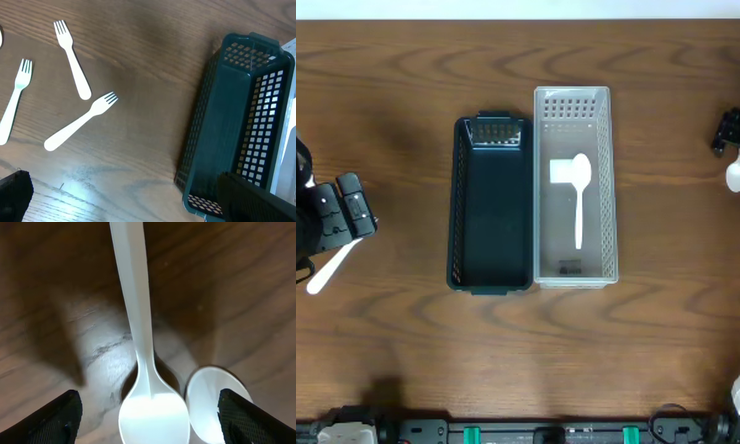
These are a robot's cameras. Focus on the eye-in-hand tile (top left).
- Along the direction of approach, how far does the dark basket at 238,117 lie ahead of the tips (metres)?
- 0.285 m.
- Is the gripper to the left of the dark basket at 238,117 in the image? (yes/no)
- Yes.
